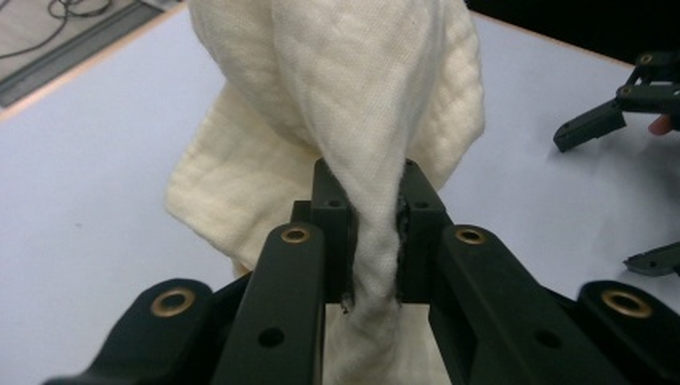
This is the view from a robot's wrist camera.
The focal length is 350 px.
- Checking: how far is the cloth @ column 353, row 103 from my camera right now (metres)?
- Close to 0.087 m.
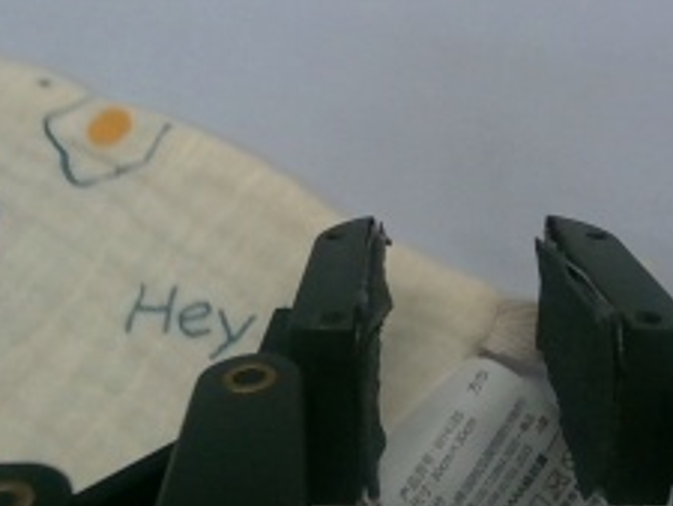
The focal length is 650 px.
- Checking: how far is the white care label @ column 492, row 471 from my camera right now (metres)?
- Close to 0.087 m.
